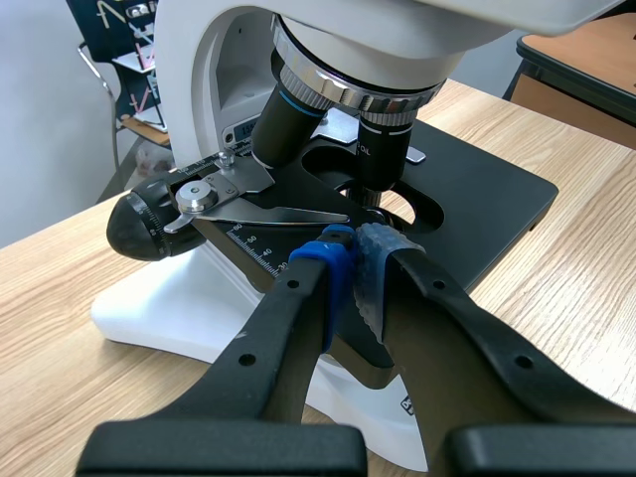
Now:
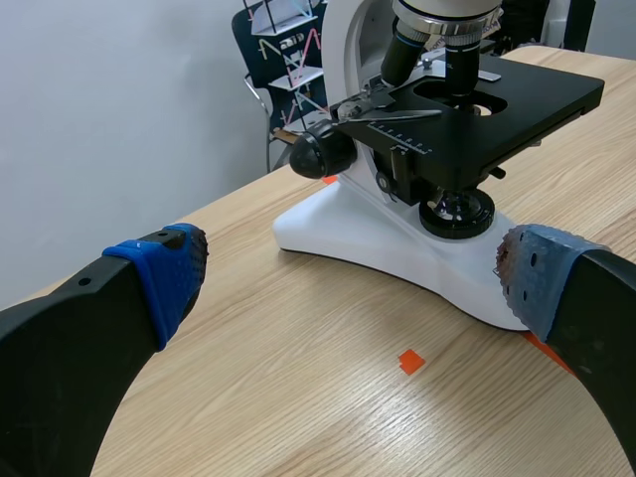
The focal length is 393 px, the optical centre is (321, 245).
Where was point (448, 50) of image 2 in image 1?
[365, 126]
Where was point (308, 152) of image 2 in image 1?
[136, 227]
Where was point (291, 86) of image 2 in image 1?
[142, 68]
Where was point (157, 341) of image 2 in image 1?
on the gripper
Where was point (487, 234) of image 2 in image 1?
hidden
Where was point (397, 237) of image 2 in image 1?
hidden
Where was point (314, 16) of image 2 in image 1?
out of view
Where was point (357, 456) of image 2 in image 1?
out of view
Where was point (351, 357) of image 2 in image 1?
out of view
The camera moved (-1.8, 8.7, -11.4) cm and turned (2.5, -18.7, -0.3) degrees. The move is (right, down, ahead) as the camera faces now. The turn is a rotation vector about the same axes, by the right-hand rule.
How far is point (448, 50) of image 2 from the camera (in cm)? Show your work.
In image 1: (365, 126)
Lens distortion: small
With the camera's turn undone = (365, 126) rotated by (-2.5, 18.7, 0.3) degrees = (504, 135)
Parallax in y = 135 − 50 = 85 px
Pixels from centre = 135 − 245 = -110 px
Depth = (focal length × move down − pixels from centre × move ahead) ÷ parallax = (393 × 8.7 − (-110) × (-11.4)) ÷ 85 = (3419.1 − 1254) ÷ 85 = 2165.1 ÷ 85 = 25.5 cm
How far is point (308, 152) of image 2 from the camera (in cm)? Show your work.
In image 1: (136, 227)
Lens distortion: small
With the camera's turn undone = (136, 227) rotated by (-2.5, 18.7, 0.3) degrees = (276, 245)
Parallax in y = 245 − 152 = 93 px
Pixels from centre = 245 − 245 = 0 px
Depth = (focal length × move down − pixels from centre × move ahead) ÷ parallax = (393 × 8.7 − 0 × (-11.4)) ÷ 93 = (3419.1 − 0) ÷ 93 = 3419.1 ÷ 93 = 36.8 cm
